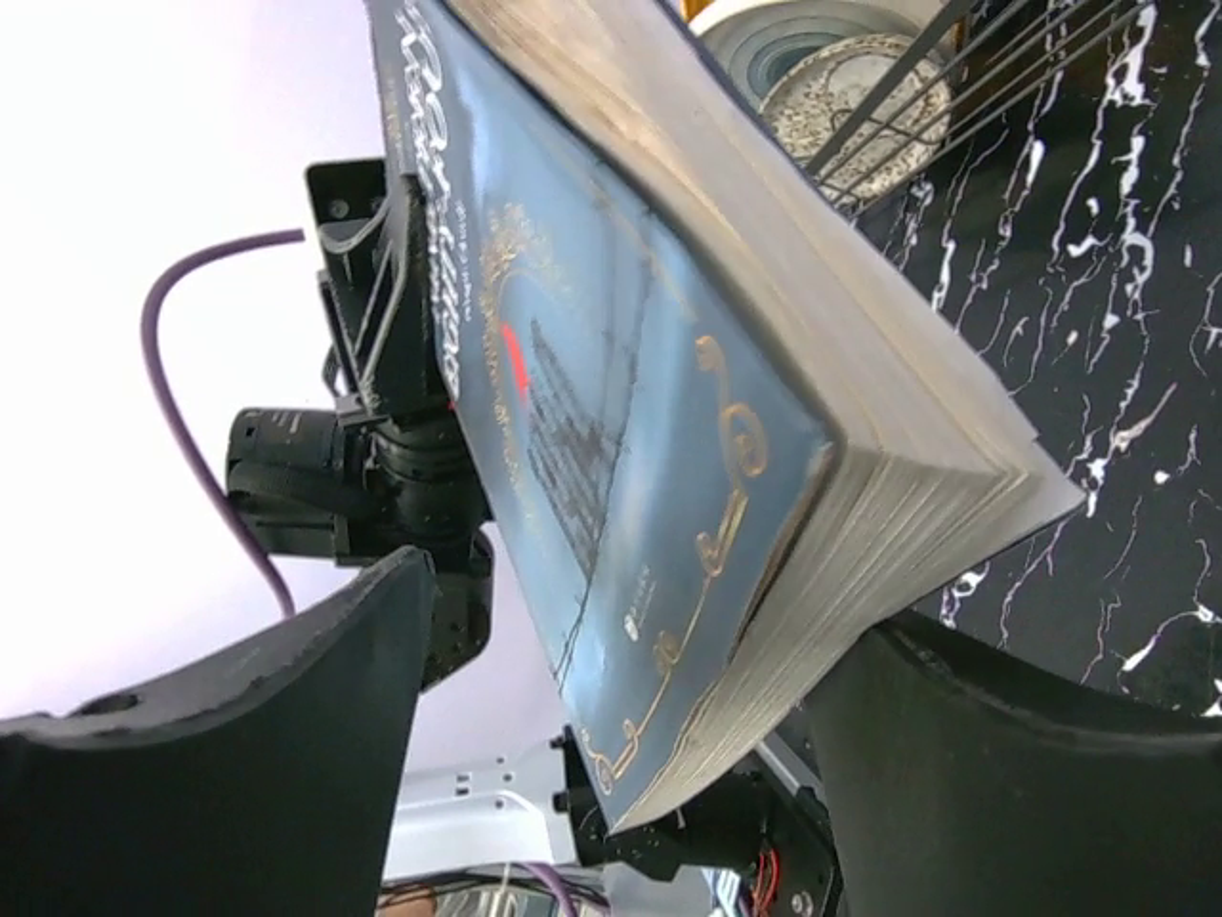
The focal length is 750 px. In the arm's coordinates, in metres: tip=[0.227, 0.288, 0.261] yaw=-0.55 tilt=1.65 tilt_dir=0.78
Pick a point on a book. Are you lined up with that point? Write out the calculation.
Book: pixel (739, 447)
Spot straight below the gripper: (609, 564)
Gap right in the picture ≈ 0.056 m
Gap up in the picture ≈ -0.038 m (as if seen from straight overhead; perspective puts the point's pixel above the landing spot)
Picture right, in the arm's axes = (cos(yaw), sin(yaw)) = (cos(-0.55), sin(-0.55)) = (0.853, -0.523)
Picture up, in the arm's axes = (-sin(yaw), cos(yaw)) = (0.523, 0.853)
Move = gap right × picture right + gap up × picture up = 0.056 × (0.853, -0.523) + (-0.038) × (0.523, 0.853) = (0.028, -0.062) m
Target = tip + move = (0.227, 0.288) + (0.028, -0.062) = (0.255, 0.226) m
Length of the move = √(0.028² + (-0.062)²) = 0.068 m
Lined up (within 0.02 m)? 0.068 ≥ 0.02, so no
